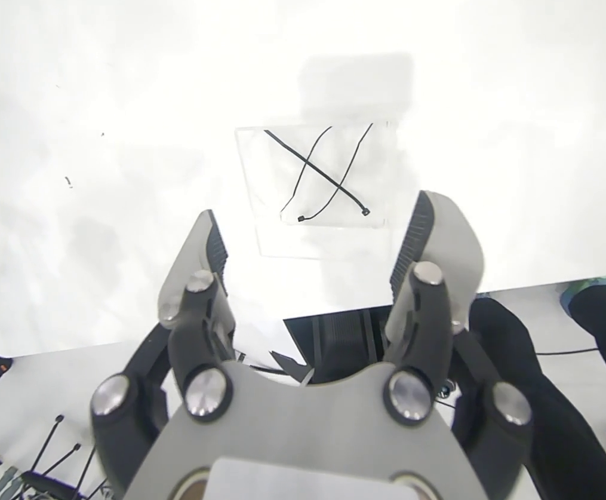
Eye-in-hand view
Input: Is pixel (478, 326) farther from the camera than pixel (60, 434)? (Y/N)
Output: N
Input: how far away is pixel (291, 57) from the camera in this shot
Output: 5.9 inches, roughly.
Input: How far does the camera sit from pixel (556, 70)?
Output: Somewhere near 4.9 inches.
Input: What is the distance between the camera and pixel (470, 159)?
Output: I'd estimate 6.3 inches.
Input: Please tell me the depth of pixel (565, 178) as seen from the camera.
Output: About 6.1 inches from the camera.
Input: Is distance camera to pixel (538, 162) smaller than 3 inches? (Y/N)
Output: N
